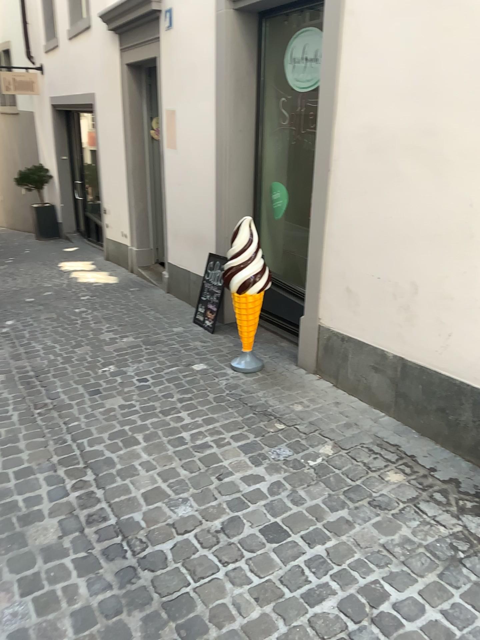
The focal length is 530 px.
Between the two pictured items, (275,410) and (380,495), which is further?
(275,410)

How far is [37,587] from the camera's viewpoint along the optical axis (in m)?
1.72

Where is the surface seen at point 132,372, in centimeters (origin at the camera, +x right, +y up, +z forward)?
(-69, -35, 339)

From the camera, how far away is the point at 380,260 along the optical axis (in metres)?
2.60

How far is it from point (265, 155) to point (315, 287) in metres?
1.48

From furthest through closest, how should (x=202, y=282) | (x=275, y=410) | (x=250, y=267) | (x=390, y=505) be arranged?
(x=202, y=282), (x=250, y=267), (x=275, y=410), (x=390, y=505)

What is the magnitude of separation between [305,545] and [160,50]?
4504mm

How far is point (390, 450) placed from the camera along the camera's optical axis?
239 centimetres

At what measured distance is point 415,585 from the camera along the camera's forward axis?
1.68 m

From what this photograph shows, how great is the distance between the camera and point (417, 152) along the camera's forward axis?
2.29m

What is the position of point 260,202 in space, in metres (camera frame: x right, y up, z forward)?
(0.15, 0.92, 4.22)

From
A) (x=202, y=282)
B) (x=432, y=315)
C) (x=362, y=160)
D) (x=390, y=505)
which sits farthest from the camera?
(x=202, y=282)

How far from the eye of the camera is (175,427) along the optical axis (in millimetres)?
2674

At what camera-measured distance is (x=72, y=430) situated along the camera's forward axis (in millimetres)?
2670

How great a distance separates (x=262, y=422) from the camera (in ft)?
8.86

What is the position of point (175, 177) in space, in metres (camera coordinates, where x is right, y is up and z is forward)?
(-0.62, 1.31, 4.97)

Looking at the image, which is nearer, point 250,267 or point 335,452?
point 335,452

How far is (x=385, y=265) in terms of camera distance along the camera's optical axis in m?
2.57

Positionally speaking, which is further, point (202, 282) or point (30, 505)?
point (202, 282)

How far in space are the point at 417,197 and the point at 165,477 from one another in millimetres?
1626

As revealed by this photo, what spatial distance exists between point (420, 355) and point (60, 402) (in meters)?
1.94

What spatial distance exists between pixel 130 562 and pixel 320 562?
64cm

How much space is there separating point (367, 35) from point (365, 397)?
5.83 ft
